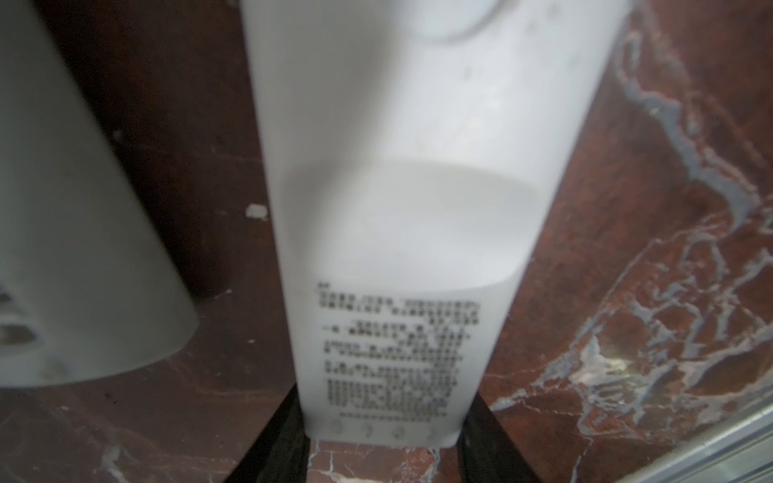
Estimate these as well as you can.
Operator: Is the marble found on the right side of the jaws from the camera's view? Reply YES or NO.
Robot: YES
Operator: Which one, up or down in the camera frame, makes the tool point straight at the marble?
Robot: up
